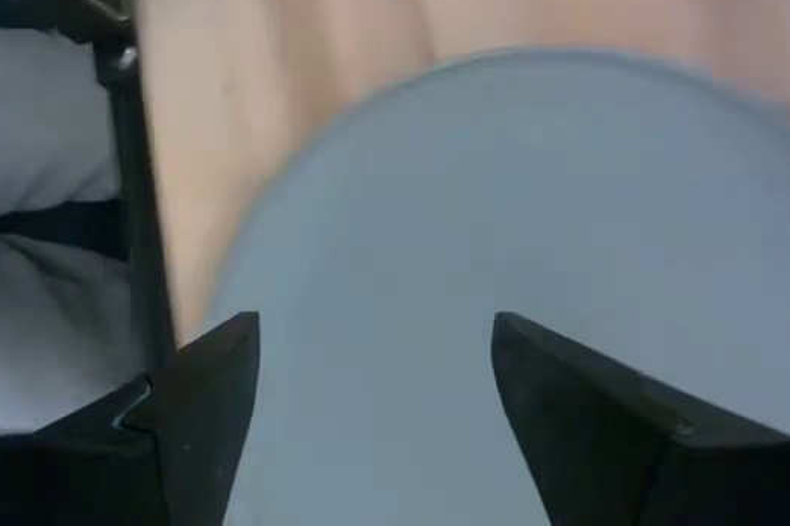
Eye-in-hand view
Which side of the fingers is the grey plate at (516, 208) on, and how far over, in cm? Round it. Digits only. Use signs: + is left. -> -6
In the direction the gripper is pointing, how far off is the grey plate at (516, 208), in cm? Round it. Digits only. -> 9
